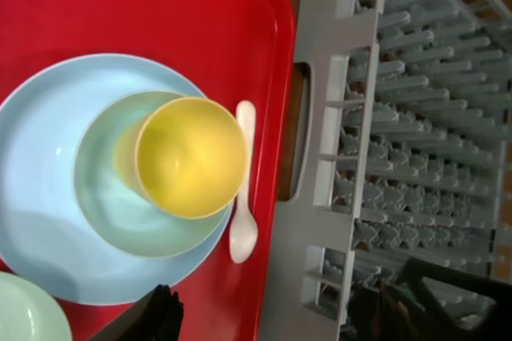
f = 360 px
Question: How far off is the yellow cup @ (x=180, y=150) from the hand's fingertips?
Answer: 8.7 in

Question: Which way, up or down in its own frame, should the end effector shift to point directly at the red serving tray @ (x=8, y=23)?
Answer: up

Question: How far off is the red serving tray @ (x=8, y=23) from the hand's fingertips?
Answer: 10.1 in

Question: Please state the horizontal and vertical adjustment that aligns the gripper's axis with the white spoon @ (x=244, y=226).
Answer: 1.3 in left, 5.0 in down

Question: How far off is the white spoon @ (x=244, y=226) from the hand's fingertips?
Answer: 10.2 in

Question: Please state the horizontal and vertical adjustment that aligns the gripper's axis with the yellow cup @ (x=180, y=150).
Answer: 3.1 in left, 1.5 in down

